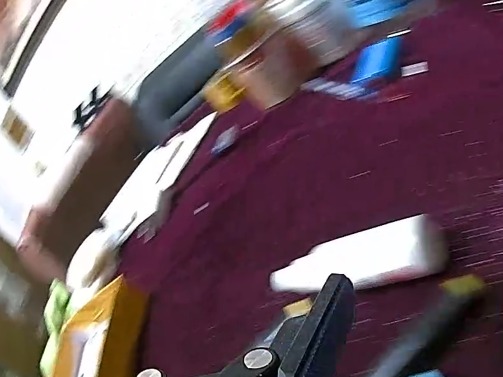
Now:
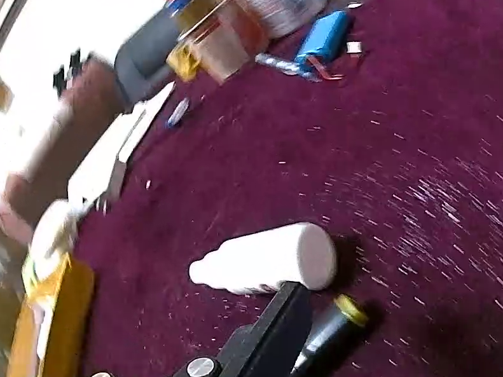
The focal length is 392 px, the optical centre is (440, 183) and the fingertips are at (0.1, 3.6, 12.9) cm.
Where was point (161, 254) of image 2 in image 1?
[226, 271]
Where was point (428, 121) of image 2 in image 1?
[497, 130]
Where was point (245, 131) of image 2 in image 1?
[307, 151]
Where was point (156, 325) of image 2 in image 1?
[228, 339]
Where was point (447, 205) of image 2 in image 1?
out of view
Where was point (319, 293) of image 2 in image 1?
[426, 279]
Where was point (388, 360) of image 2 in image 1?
[496, 334]
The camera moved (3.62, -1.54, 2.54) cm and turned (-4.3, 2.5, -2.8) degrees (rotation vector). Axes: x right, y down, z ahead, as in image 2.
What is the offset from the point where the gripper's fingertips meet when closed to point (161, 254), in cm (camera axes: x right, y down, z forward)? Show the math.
Same point in image 1: (226, 271)
Lens distortion: too large to triangulate
Estimated depth ≈ 26.0 cm
Right of the camera ≈ -23.1 cm
Down from the camera ≈ 5.9 cm
From the fingertips = (right, down, depth) - fingertips = (-23.1, 5.9, 26.0) - (0.1, 3.6, 12.9) = (-23.2, 2.3, 13.1) cm
Would closing now pinch that exact spot? no
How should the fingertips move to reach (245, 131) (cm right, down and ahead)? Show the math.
Same point in image 1: (307, 151)
Lens distortion: too large to triangulate
Estimated depth ≈ 30.9 cm
Right of the camera ≈ -17.0 cm
Down from the camera ≈ -4.6 cm
From the fingertips = (right, down, depth) - fingertips = (-17.0, -4.6, 30.9) - (0.1, 3.6, 12.9) = (-17.1, -8.2, 18.0) cm
Would closing now pinch that exact spot? no
